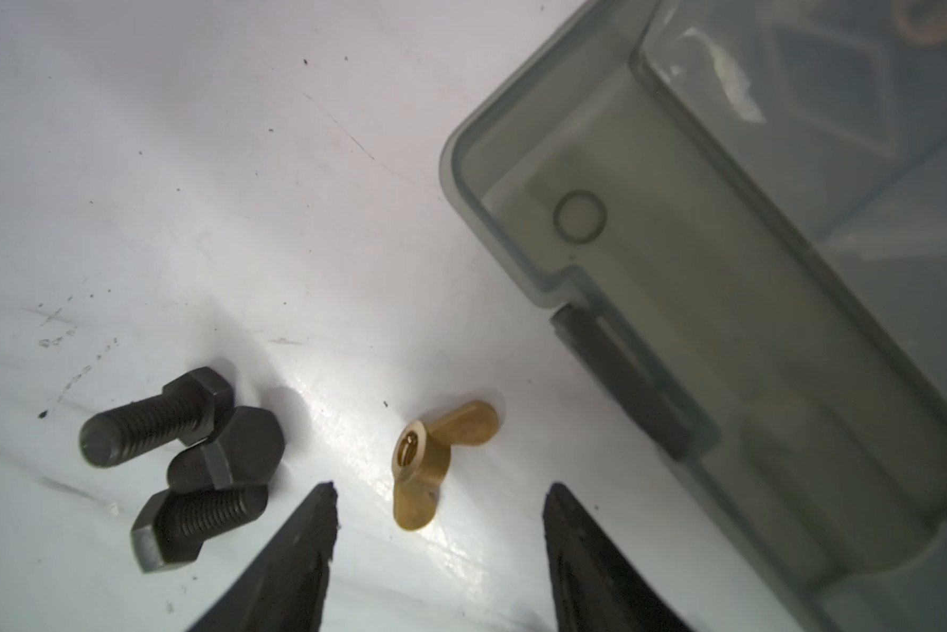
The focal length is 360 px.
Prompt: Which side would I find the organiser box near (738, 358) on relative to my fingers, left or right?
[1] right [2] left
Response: 1

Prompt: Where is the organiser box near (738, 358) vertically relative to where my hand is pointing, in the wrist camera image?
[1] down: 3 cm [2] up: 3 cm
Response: 2

